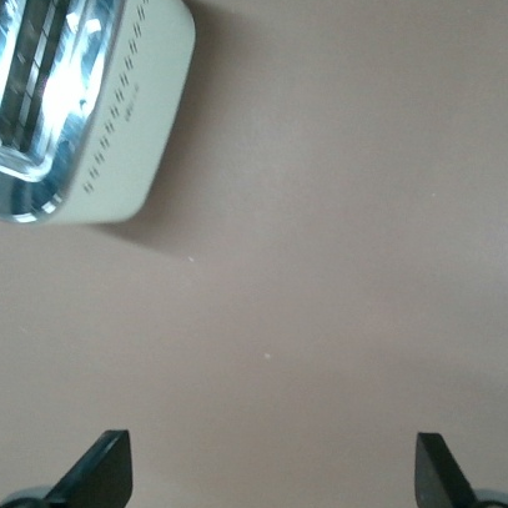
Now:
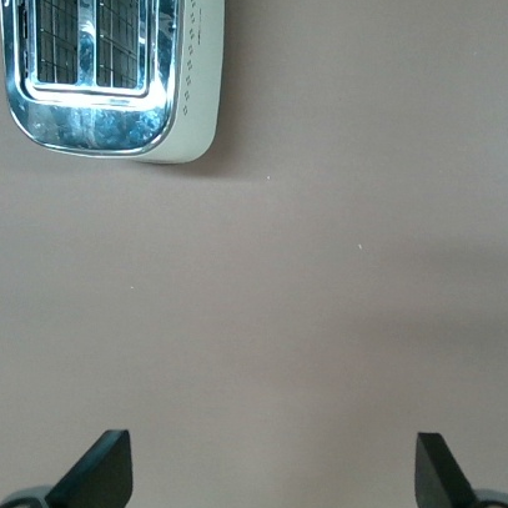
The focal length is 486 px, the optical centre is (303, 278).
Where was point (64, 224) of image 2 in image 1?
out of view
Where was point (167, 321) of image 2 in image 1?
[53, 375]
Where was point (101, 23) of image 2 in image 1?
[14, 74]
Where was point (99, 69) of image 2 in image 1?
[1, 122]
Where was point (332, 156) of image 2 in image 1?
[263, 256]
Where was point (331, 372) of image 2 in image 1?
[209, 475]
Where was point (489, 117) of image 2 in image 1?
[435, 261]
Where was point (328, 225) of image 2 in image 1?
[242, 324]
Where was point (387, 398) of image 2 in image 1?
out of view
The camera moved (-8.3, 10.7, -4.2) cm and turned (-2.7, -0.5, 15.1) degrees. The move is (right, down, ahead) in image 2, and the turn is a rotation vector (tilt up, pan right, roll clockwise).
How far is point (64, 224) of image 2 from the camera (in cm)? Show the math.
Same point in image 1: out of view, so can't triangulate
Depth ≈ 61.3 cm
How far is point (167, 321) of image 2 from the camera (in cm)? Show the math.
Same point in image 1: (53, 375)
Lens distortion: small
With the camera's turn undone = (53, 375) rotated by (2.7, 0.5, -15.1) degrees = (91, 411)
Disparity in y = 411 - 321 = 90 px
Pixels from centre = 411 - 278 = 133 px
Depth = (focal length * move down - pixels from centre * move ahead) / disparity = (486 * 10.7 - 133 * (-4.2)) / 90 = (5200.2 - (-558.6)) / 90 = 5758.8 / 90 = 64.0 cm
